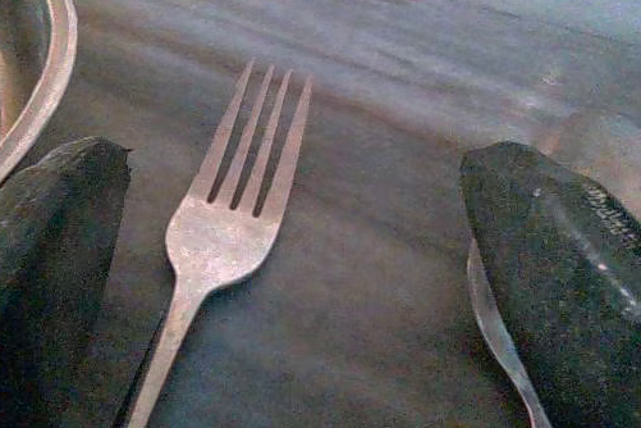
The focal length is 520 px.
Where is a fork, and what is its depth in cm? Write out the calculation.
Pixel: (223, 232)
Endpoints: (166, 242), (242, 279)
Span in the image = sqrt((242 - 166)^2 + (279 - 242)^2) = 85 px
Actual span ≈ 1.9 cm
Depth = focal length * actual span / span in the image = 520 * 1.9 / 85 = 11.6 cm
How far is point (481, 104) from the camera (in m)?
0.161
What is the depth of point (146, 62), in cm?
16.3
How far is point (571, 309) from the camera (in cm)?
6.6
